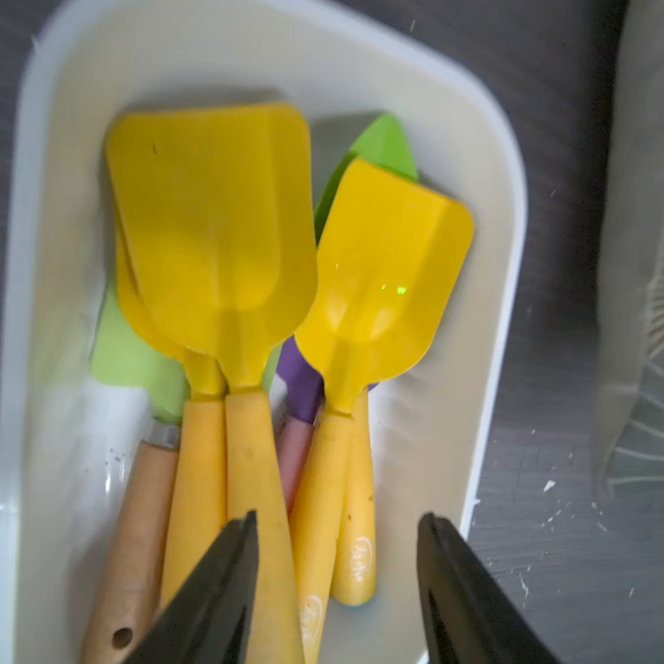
[request] How much should the claw move across and up or down to aim at the yellow shovel at pixel (396, 239)? Give it in millimetres.
[reply] right 29; up 44
[request] Looking at this photo, what's the depth of the shallow white plastic storage box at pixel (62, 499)? Give it in millimetres. Just the number.
[reply] 150
[request] from the fingertips, is the wooden handle at pixel (124, 607) under 43 mm away
Write 1 for yes and 0 for no.
[reply] 0
[request] Hey, is the pink handle at pixel (295, 438) within 200 mm of your fingertips right now? Write 1 for yes and 0 for no.
[reply] 1
[request] Estimate the left/right move needed to align the gripper with the shallow white plastic storage box. Give it in millimetres.
[reply] left 103
[request] how far forward along the gripper's axis is the yellow shovel at pixel (396, 239) relative to the finger tips
Give it in millimetres. Just the number.
[reply] 100
